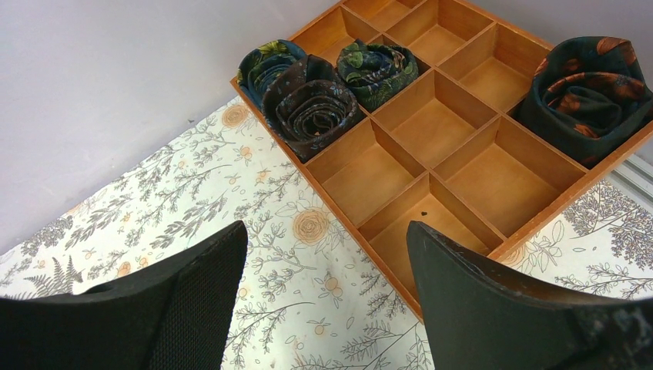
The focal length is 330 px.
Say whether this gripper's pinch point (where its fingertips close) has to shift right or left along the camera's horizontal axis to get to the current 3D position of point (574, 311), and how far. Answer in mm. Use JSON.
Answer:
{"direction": "right", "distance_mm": 37}

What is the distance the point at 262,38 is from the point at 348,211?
0.263 metres

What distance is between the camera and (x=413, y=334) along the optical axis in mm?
282

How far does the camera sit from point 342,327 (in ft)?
0.984

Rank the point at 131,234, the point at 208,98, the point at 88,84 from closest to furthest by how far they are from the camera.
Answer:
the point at 88,84 → the point at 131,234 → the point at 208,98

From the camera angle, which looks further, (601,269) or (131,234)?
(131,234)

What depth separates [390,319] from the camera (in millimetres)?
292

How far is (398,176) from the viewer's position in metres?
0.344

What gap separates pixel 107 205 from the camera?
444 mm

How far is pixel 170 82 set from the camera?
416 mm

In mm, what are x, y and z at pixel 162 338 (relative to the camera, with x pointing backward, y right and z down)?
(-74, -38, 34)

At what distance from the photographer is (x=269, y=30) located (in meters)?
0.433

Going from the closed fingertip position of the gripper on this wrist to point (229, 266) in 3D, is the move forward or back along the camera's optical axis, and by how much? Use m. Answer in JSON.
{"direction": "back", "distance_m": 0.027}

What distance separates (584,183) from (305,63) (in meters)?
0.269

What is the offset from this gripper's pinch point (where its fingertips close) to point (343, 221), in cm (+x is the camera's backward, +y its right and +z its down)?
(-14.1, 1.2, 1.0)

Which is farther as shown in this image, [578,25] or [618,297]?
[578,25]

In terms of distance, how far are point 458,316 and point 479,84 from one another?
1.114 ft

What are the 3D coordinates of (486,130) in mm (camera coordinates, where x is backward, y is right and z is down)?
(-301, 142, -53)

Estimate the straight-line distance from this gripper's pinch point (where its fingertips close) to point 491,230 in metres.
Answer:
0.166

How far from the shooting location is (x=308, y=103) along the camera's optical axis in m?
0.365

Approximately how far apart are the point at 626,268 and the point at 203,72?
0.483 meters

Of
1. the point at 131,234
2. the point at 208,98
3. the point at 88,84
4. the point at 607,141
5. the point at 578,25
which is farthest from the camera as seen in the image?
the point at 208,98

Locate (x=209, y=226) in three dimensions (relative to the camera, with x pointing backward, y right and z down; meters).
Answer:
(-0.386, -0.140, 0.043)

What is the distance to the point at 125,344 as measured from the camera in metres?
0.062

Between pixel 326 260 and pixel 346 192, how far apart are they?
73mm

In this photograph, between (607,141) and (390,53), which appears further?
(390,53)

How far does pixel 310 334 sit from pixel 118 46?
36.0cm
